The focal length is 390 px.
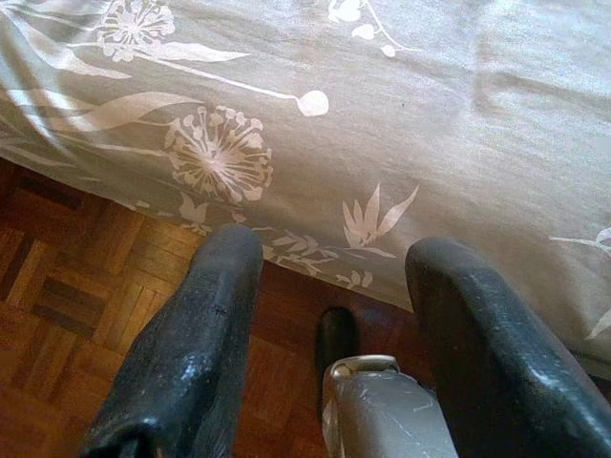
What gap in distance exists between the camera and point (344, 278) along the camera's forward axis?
0.353m

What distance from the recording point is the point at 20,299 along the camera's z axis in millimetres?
743

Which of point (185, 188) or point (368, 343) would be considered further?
point (368, 343)

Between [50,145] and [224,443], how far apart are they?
333 millimetres

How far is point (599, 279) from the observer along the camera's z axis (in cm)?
25.3

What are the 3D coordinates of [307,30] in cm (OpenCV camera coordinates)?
(0.3, -14.2, 27.0)

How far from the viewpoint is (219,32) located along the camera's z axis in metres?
0.276

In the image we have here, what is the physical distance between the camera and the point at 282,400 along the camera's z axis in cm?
69.9

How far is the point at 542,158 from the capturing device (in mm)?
249

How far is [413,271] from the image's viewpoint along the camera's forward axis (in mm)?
99

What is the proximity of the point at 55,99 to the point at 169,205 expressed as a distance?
0.382 ft

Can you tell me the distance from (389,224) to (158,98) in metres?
0.190

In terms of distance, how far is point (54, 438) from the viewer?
0.713 m

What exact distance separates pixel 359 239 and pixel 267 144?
0.096m

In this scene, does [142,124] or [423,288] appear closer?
[423,288]

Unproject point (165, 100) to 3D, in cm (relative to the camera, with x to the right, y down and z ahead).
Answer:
(-10.0, -9.4, 27.8)

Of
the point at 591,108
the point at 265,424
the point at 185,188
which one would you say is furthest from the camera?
the point at 265,424

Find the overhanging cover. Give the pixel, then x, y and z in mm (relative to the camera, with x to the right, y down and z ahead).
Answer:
(430, 114), at (86, -78, 258)
